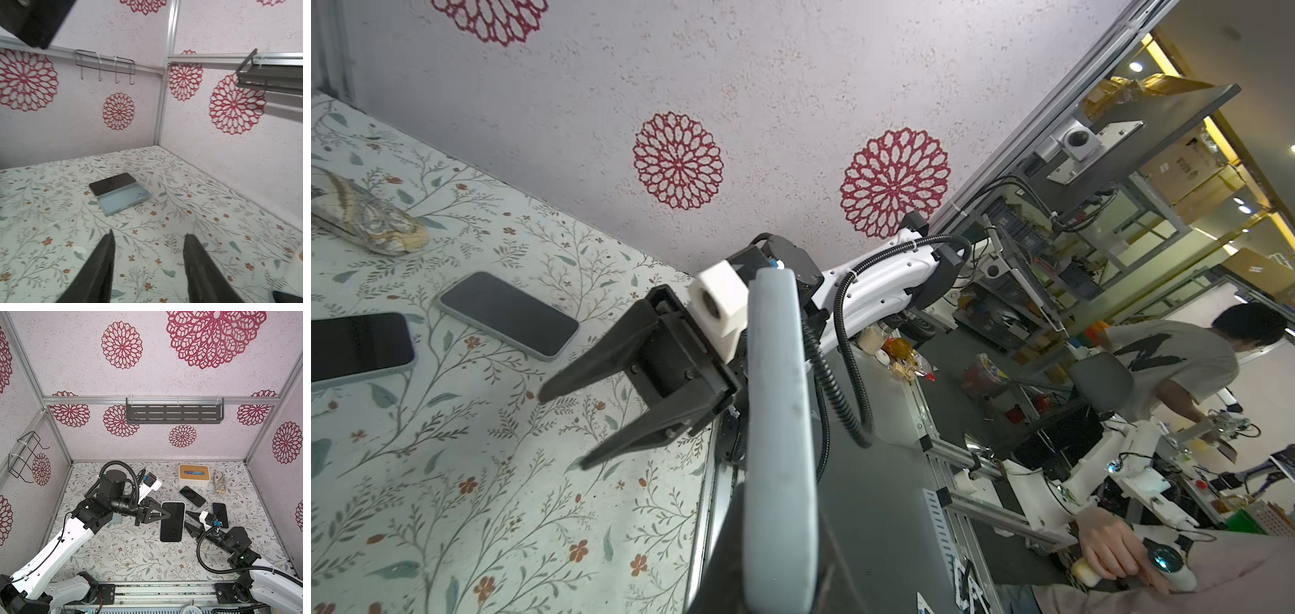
What's the depth of the spot at 901,356 in this frame?
[1] 1781 mm
[2] 985 mm
=> 2
Is the distance from the camera to the pale blue phone case at 781,404 greater than the distance to the spot at 742,83?
[1] No
[2] Yes
=> 1
What distance separates the spot at 1120,452 from the camera?
[1] 814 mm
[2] 1293 mm
=> 1
Compute the depth of the spot at 509,518 in camera coordinates.
[1] 699 mm
[2] 335 mm
[3] 1458 mm
=> 2
how far away is the spot at 840,208 from the camera in this shot
[1] 708 mm
[2] 409 mm
[3] 236 mm
[4] 137 mm
=> 1
Calculate the distance from the pale blue phone case at 781,404 to the spot at 1120,452.
[1] 1145 mm
[2] 3051 mm
[3] 1869 mm
=> 1
